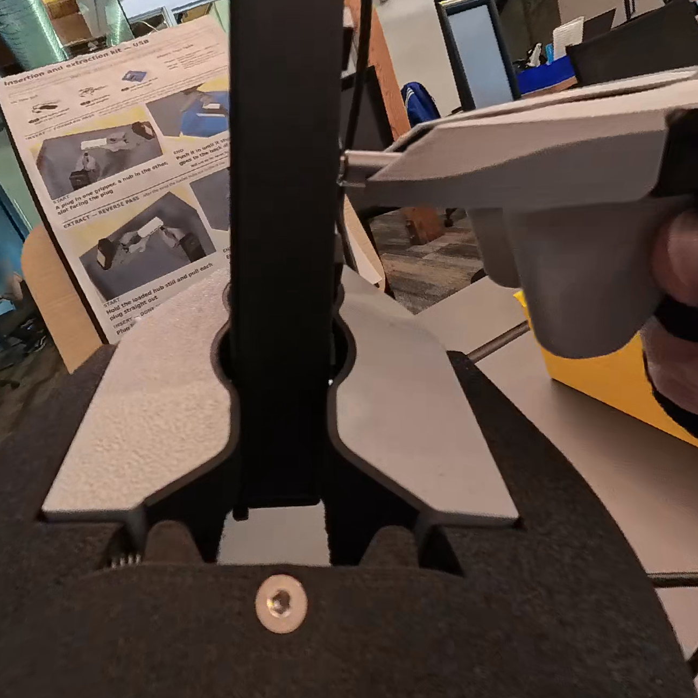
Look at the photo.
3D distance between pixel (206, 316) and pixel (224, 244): 36.9 centimetres
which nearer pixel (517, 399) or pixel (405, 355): pixel (405, 355)
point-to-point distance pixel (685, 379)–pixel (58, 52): 583.0 centimetres
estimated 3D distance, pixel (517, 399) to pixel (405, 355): 42.3 centimetres
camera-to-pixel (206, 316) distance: 9.8 centimetres
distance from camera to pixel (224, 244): 43.7 centimetres
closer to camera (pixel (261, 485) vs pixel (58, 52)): pixel (261, 485)
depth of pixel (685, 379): 14.2 centimetres
